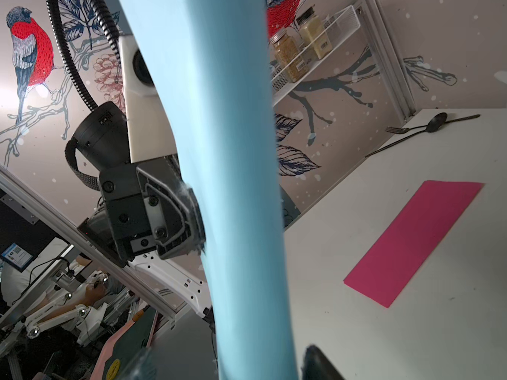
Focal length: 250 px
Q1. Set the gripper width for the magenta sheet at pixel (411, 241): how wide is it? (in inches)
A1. 3.9 inches

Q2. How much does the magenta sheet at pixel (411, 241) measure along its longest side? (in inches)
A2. 11.8 inches

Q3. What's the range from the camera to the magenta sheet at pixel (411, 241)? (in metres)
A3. 0.506 metres

